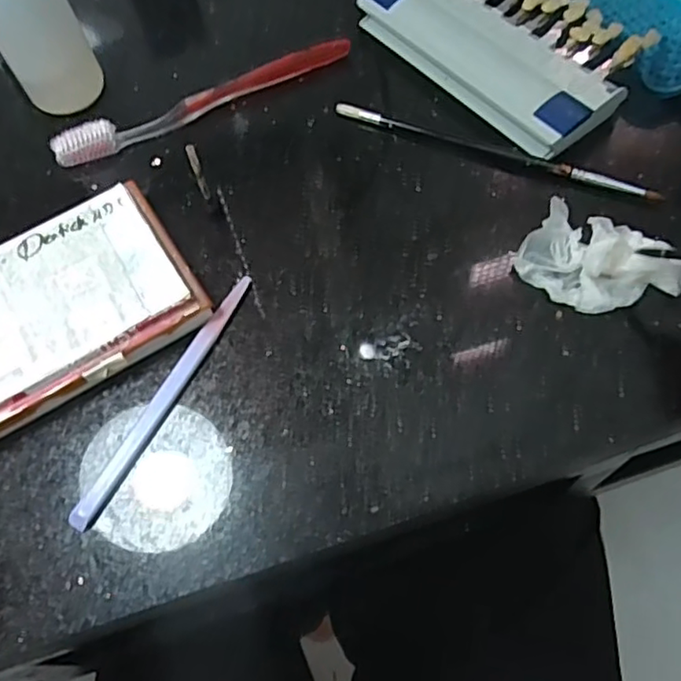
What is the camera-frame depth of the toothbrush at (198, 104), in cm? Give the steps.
Opposite edges: (54, 153), (348, 54)
Physical span parallel to the image plane ≈ 18.8 cm
Span in the image = √((348 - 54)² + (153 - 54)²) = 310 px
Focal length ≈ 620 px
Depth = focal length · physical span / span in the image = 620 · 18.8 / 310 = 37.6 cm
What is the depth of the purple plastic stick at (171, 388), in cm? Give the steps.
Opposite edges: (252, 280), (74, 528)
Physical span parallel to the image plane ≈ 14.4 cm
Span in the image = √((252 - 74)² + (528 - 280)²) = 305 px
Depth = focal length · physical span / span in the image = 620 · 14.4 / 305 = 29.3 cm
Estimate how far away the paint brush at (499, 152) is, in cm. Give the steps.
Opposite edges: (335, 108), (663, 199)
Physical span parallel to the image plane ≈ 18.9 cm
Span in the image = √((663 - 335)² + (199 - 108)²) = 340 px
Depth = focal length · physical span / span in the image = 620 · 18.9 / 340 = 34.5 cm
